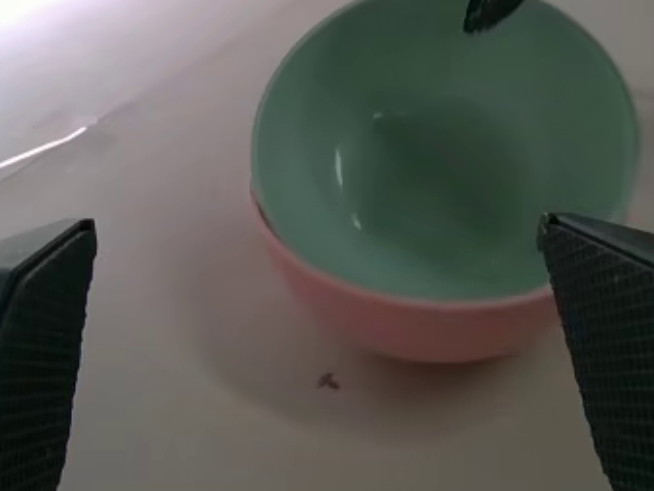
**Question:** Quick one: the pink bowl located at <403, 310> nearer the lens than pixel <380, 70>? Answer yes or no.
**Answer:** yes

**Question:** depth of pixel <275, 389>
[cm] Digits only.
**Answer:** 27.8

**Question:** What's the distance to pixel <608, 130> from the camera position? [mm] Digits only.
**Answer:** 268

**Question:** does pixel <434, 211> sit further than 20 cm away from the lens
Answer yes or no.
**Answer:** yes

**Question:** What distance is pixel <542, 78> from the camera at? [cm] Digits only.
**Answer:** 29.2

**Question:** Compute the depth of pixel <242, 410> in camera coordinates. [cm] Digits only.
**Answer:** 27.1

